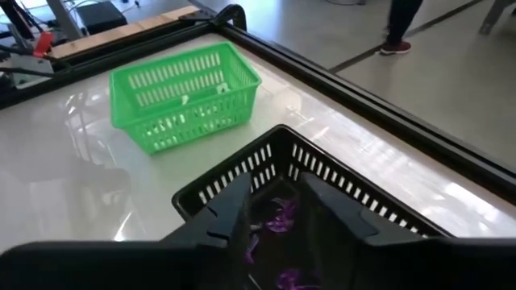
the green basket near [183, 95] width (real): 15.1 centimetres.
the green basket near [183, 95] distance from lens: 35.3 centimetres.
